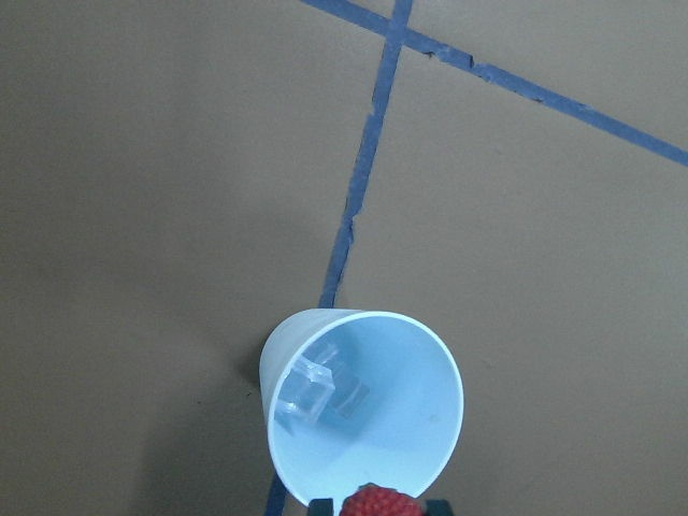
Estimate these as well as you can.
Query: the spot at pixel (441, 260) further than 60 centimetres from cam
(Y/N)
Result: N
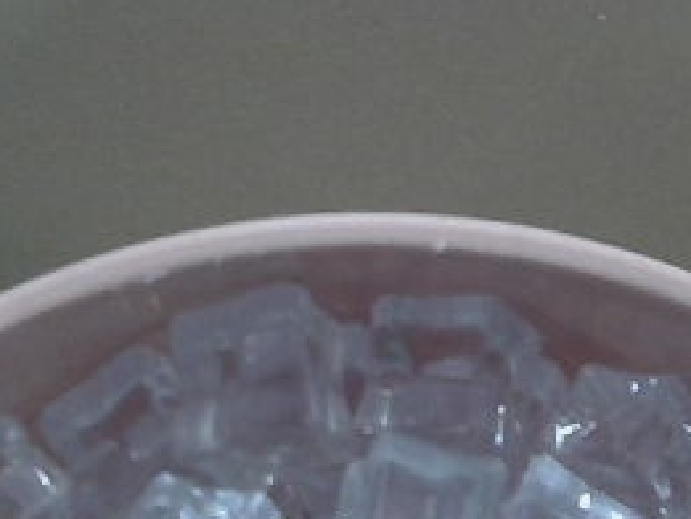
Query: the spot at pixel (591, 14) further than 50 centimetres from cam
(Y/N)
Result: N
